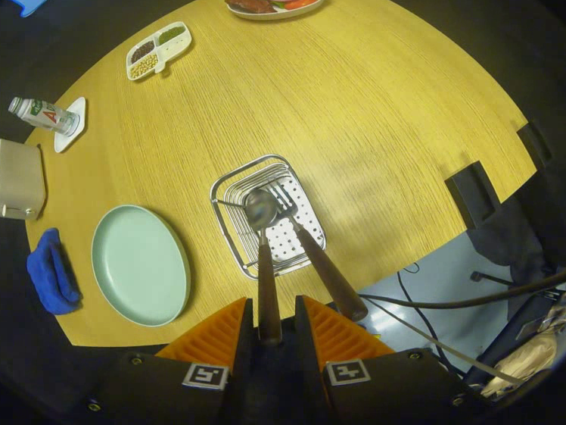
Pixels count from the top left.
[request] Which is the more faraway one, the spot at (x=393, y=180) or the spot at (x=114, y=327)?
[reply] Looking at the spot at (x=393, y=180) and the spot at (x=114, y=327), the one further back is the spot at (x=114, y=327).
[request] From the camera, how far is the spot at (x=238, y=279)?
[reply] In this image, the depth of the spot at (x=238, y=279) is roughly 29.1 cm.
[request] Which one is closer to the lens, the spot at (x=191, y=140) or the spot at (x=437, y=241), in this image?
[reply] Looking at the spot at (x=191, y=140) and the spot at (x=437, y=241), what sits nearer the lens is the spot at (x=437, y=241).
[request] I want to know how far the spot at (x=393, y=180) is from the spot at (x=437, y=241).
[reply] The distance separating the spot at (x=393, y=180) and the spot at (x=437, y=241) is roughly 10.2 cm.
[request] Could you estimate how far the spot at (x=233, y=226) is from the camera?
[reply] Looking through the camera, the spot at (x=233, y=226) is about 29.4 cm away.
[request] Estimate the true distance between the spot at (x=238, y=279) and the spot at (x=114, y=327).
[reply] Between the spot at (x=238, y=279) and the spot at (x=114, y=327), the distance is 30.4 cm.
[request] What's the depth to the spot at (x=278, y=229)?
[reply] By my estimate, the spot at (x=278, y=229) is 28.5 cm from the camera.
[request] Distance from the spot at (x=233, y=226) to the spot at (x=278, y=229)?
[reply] The Euclidean distance from the spot at (x=278, y=229) to the spot at (x=233, y=226) measures 5.5 cm.
